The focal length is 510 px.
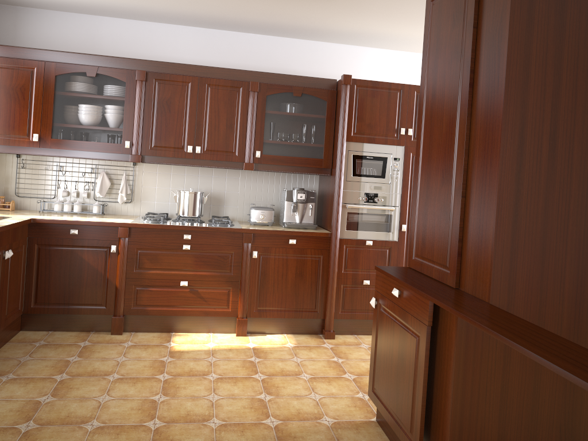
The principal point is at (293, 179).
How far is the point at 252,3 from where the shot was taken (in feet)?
11.9

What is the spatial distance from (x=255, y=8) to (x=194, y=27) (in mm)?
816

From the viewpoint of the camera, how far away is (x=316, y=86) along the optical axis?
407 cm

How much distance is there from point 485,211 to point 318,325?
2319mm

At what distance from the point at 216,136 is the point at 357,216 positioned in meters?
1.27

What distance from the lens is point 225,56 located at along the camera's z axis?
4.38 m

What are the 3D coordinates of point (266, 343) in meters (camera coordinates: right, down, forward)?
(-0.20, 1.19, 3.70)

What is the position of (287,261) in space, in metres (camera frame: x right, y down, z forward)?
(-0.05, 0.63, 3.91)

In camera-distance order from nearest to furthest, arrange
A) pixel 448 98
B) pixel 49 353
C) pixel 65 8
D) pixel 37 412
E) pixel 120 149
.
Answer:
pixel 448 98 → pixel 37 412 → pixel 49 353 → pixel 120 149 → pixel 65 8

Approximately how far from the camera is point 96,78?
12.3ft

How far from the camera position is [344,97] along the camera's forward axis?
3895 millimetres

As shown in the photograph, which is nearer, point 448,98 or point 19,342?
point 448,98

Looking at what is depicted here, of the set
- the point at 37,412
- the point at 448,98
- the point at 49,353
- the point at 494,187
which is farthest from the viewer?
the point at 49,353

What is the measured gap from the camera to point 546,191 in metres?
1.94

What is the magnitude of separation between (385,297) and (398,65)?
278 centimetres

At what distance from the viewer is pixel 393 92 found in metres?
4.04

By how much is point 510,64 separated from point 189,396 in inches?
89.6

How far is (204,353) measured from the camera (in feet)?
11.2

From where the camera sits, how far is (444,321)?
1.99 meters

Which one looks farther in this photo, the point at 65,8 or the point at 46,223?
the point at 65,8

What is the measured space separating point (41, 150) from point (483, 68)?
122 inches

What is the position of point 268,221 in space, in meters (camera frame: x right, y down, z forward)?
(-0.21, 0.34, 4.11)

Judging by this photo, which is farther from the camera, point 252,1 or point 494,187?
point 252,1
